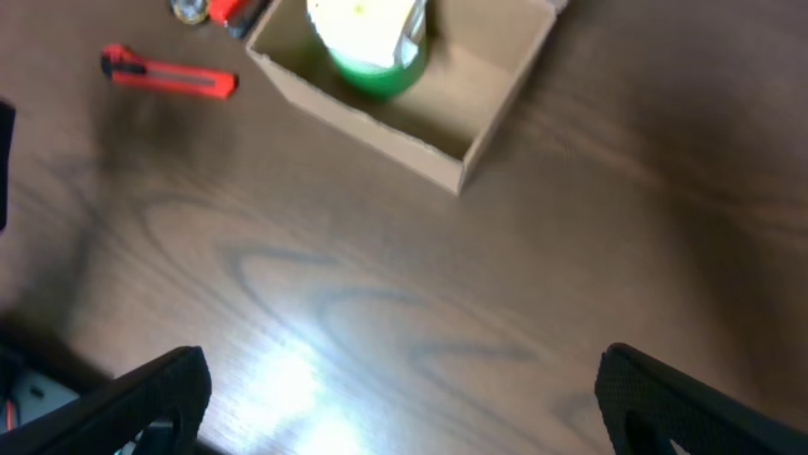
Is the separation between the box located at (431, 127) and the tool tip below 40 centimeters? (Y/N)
Y
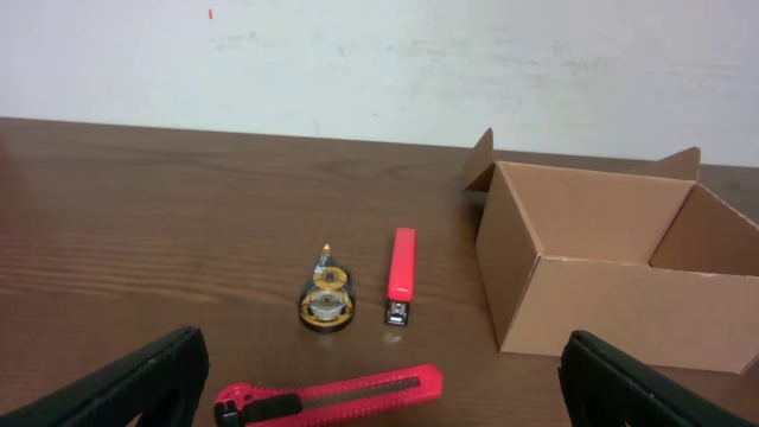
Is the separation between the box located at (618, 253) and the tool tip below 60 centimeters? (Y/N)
Y
